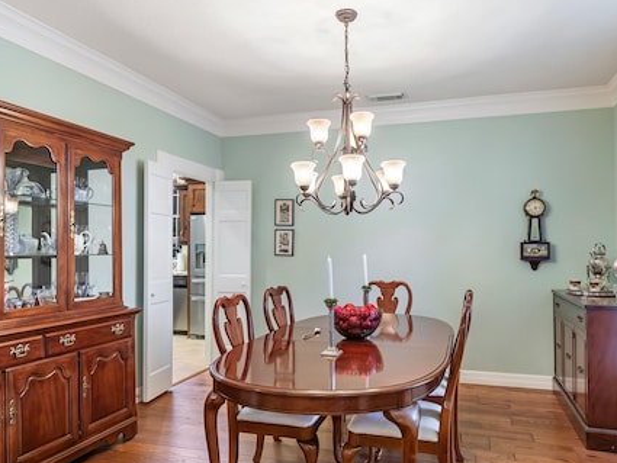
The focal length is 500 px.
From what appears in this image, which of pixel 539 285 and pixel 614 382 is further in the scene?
pixel 539 285

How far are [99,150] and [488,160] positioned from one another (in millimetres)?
3400

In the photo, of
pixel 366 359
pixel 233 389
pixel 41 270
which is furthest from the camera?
pixel 41 270

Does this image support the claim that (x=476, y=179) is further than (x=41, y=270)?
Yes

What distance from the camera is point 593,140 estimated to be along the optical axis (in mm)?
4467

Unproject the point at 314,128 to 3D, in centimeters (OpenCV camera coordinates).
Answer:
(3, -61, 296)

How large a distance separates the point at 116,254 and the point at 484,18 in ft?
9.16

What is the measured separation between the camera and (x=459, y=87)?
4.36 m

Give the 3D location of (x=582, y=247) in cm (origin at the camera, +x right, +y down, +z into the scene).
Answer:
(242, 14, 448)

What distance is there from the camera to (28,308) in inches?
105

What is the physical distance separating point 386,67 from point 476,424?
8.95 ft

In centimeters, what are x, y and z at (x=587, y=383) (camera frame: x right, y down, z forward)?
(178, 98, 324)

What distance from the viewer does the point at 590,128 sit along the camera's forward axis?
447 cm

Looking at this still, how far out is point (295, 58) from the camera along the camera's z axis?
3663 millimetres

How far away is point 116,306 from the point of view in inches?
130

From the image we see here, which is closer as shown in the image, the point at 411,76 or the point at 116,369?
the point at 116,369

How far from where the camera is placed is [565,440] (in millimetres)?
3321

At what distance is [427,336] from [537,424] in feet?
4.35

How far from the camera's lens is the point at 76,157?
301 cm

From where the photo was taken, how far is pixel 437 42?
3.39 metres

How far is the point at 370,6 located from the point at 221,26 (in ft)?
3.06

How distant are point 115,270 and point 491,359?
3.42 meters

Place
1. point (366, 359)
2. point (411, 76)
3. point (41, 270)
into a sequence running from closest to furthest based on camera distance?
point (366, 359)
point (41, 270)
point (411, 76)
